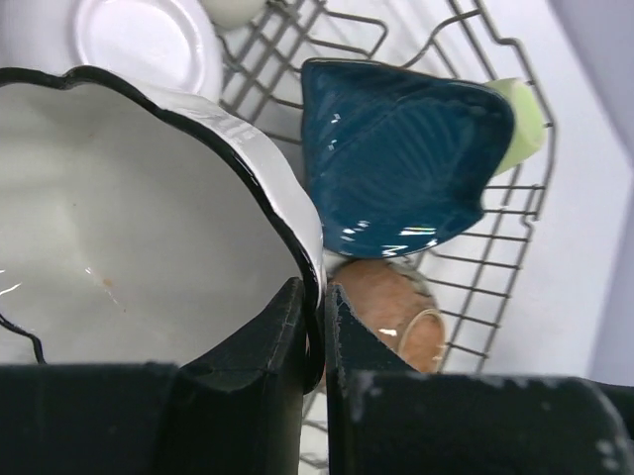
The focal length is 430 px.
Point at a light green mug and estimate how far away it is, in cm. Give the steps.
Pixel: (527, 136)
Edges: (512, 78), (521, 161)
Span in pixels = √((521 - 512)² + (161 - 78)²) = 83 px
Physical span ≈ 6.3 cm
Depth = focal length · physical span / span in pixels = 430 · 6.3 / 83 = 32.6 cm
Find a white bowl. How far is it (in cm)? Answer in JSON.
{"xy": [146, 39], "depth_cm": 19.9}
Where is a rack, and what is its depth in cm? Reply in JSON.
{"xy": [434, 37], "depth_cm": 43.2}
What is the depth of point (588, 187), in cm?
75.2
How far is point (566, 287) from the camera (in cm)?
72.8
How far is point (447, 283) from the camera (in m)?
0.489
